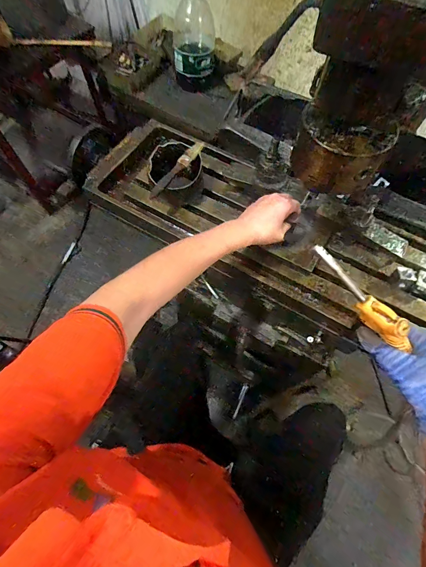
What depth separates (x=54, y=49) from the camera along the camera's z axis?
4.131ft

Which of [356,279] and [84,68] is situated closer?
[356,279]

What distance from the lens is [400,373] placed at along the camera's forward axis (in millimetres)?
308

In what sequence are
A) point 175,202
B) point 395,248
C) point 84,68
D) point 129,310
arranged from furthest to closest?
point 84,68, point 175,202, point 395,248, point 129,310

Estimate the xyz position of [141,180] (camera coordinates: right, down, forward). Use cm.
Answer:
(-15.3, -21.9, 64.4)

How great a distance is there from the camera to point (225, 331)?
0.70m

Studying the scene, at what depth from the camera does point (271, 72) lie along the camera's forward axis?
1.57 m

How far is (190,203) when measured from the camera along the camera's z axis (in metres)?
0.62

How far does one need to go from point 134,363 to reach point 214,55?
55.33 inches

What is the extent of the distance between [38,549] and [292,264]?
480mm

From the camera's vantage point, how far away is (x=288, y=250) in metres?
0.54

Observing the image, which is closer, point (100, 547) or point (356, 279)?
point (100, 547)

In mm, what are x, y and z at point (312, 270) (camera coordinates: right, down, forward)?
(173, -22, 528)

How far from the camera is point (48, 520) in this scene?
6.24 inches

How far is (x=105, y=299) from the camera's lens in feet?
1.05

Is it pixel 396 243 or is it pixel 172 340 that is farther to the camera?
pixel 172 340

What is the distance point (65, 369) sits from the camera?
26.4 centimetres

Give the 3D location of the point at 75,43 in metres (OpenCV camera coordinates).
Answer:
(-0.580, -1.016, 1.278)

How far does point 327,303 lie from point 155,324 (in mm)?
371

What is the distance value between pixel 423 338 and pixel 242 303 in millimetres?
387

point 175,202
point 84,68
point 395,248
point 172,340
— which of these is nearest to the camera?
point 395,248

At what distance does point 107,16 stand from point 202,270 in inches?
81.07
